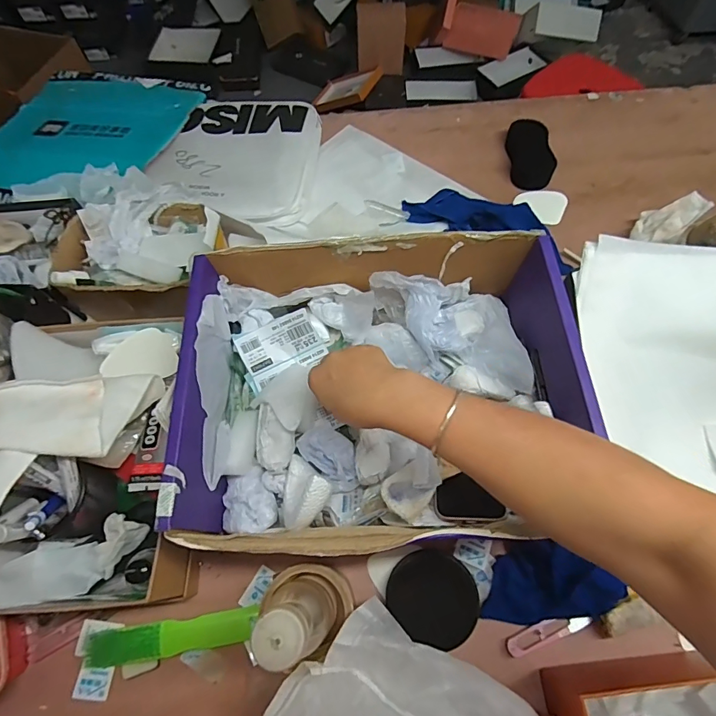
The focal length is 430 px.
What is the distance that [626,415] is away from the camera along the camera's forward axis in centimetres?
49.8

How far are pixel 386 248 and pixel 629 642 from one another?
476 millimetres

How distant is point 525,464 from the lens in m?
0.291

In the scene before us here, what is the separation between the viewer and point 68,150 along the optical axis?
0.720 m

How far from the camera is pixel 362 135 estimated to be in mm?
750

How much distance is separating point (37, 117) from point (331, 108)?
3.686 ft

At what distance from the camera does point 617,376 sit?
0.508 m

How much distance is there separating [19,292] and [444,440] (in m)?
0.534

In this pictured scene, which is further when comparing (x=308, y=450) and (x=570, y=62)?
(x=570, y=62)

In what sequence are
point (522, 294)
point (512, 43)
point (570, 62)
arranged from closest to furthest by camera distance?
point (522, 294) < point (570, 62) < point (512, 43)

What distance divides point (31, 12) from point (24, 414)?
7.664 feet

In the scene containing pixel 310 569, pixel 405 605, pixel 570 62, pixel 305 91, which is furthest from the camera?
pixel 305 91

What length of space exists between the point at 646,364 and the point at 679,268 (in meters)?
0.120

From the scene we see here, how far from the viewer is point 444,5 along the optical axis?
1679 mm

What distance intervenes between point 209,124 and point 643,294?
2.366ft

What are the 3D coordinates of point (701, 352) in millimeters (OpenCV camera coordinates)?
(403, -6, 501)

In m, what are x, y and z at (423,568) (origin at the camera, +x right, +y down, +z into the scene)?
(0.072, 0.232, 0.470)

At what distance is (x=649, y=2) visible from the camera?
1846mm

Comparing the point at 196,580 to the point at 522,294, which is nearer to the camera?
the point at 196,580

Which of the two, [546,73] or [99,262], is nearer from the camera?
[99,262]

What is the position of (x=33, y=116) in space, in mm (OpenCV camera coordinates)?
(-594, -442, 781)

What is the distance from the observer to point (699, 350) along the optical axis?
502 mm

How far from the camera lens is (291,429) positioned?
0.474 meters
